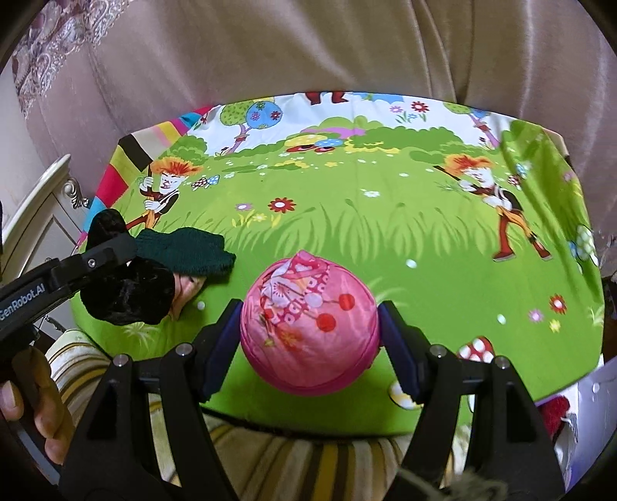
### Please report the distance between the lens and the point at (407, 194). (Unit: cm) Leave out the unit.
30.9

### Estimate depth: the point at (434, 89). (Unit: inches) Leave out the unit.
17.1

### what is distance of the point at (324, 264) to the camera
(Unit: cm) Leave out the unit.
12.3

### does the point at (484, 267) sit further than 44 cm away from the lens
no

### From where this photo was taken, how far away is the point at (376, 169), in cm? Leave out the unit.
36.0

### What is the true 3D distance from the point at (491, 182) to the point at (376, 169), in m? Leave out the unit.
0.207

